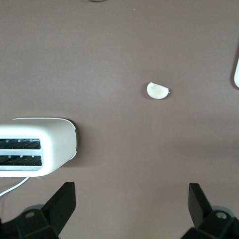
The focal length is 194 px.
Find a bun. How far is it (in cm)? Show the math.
Position in the image: (157, 91)
Edge pixels: (146, 88), (167, 95)
Apparent span = sqrt((167 - 146)**2 + (95 - 88)**2) = 22 px
Real span ~ 6.4 cm
Depth = focal length * real span / apparent span = 194 * 6.4 / 22 = 56.4 cm
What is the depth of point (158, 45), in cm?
57.7
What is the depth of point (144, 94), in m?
0.597
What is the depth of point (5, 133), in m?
0.462
